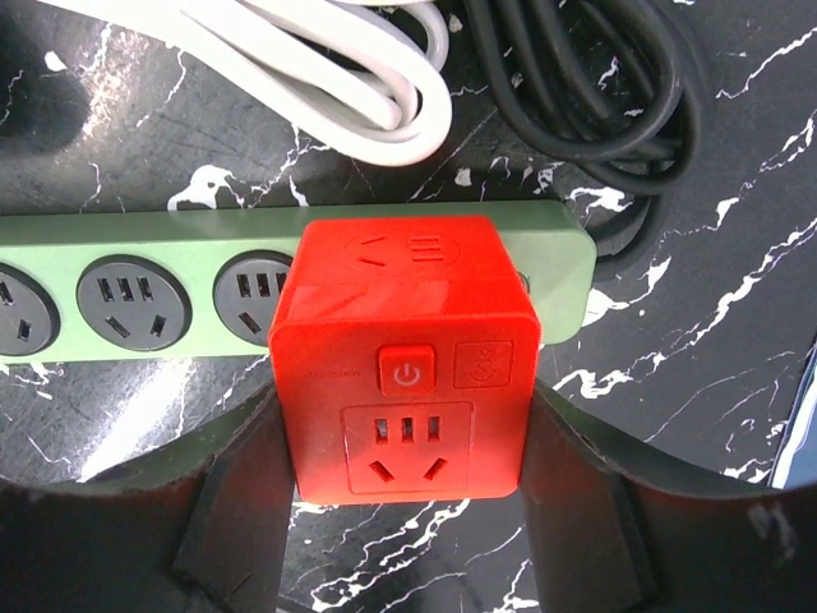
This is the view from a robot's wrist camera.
- If someone meant to list the red cube adapter at (404, 335) and the power strip at (166, 284) from right to left but mistakenly went left to right, which would they name first, the red cube adapter at (404, 335) or the power strip at (166, 284)?
- the power strip
- Would the red cube adapter at (404, 335) have to shift right in the image to move horizontally toward the power strip at (166, 284)?
- no
- Suppose a lens blur is added that grows stronger with distance from the camera. Which of the power strip at (166, 284) or the red cube adapter at (404, 335) would be more blurred?
- the power strip
- Would a stick that only spans the distance from the camera to the red cube adapter at (404, 335) be long enough to touch the power strip at (166, 284) from the camera?
- no
